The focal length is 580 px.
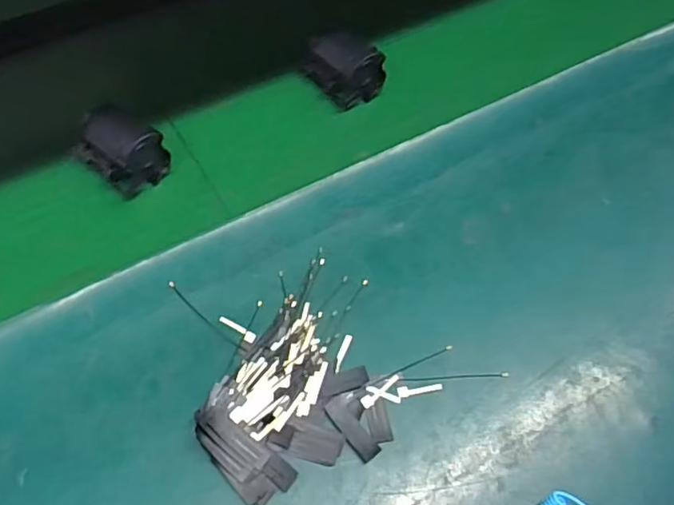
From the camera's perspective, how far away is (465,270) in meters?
0.429

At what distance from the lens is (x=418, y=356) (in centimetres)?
38.9

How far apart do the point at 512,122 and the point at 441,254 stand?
0.144 metres

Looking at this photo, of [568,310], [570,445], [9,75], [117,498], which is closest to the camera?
[117,498]

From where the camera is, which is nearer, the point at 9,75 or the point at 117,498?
the point at 117,498

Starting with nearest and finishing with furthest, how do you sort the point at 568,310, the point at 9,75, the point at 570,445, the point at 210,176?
the point at 570,445 → the point at 568,310 → the point at 210,176 → the point at 9,75

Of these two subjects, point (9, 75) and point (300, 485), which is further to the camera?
point (9, 75)

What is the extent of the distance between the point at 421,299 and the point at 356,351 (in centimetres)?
6.5

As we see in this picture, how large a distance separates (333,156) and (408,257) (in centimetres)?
11.9

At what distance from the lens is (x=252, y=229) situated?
16.83 inches

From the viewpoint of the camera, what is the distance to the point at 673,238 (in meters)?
0.448

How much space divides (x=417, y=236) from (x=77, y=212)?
270 millimetres

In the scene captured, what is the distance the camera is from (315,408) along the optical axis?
0.362 meters

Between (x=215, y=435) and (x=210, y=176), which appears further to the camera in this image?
(x=210, y=176)

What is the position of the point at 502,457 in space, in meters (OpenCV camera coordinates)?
(0.100, 0.124, 0.358)

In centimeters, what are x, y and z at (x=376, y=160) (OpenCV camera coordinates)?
(3.1, -7.4, 46.6)

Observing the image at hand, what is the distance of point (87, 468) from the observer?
33.7 cm

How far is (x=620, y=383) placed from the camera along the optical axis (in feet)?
1.276

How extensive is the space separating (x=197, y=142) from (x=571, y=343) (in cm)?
32.3

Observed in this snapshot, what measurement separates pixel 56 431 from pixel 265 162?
0.838 feet

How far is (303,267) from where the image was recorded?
1.376ft

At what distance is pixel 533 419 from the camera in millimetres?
373

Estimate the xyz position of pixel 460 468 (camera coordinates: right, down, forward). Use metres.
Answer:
(0.073, 0.130, 0.353)
